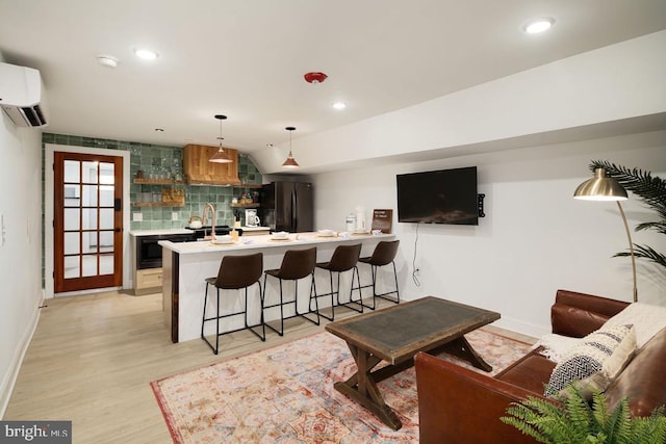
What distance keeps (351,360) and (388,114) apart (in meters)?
2.81

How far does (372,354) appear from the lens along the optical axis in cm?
209

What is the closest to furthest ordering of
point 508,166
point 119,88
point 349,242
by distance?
point 119,88, point 508,166, point 349,242

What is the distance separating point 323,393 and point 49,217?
4.97 m

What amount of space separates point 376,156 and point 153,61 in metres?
2.68

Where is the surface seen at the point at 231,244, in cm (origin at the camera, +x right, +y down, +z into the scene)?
(-109, 25, 361)

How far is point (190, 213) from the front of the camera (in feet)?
20.5

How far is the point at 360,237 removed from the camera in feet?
15.4

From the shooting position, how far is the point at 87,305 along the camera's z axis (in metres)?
4.66

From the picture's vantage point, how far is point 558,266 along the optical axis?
3.41m

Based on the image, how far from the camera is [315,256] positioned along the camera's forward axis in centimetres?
379

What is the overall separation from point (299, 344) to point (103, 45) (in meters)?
2.92

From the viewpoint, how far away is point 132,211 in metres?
5.68

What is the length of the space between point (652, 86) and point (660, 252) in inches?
56.7

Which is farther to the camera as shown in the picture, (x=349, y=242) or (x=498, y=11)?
(x=349, y=242)

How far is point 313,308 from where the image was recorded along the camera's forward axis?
438cm

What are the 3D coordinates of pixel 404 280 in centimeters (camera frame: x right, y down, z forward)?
(105, 86, 495)

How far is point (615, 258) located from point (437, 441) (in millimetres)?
2671

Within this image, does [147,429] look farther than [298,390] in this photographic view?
No

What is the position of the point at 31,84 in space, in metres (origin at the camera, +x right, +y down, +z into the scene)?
(-2.13, -0.97, 2.38)

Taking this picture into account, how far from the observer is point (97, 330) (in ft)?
12.1

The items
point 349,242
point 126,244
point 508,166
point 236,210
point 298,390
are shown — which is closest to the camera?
point 298,390
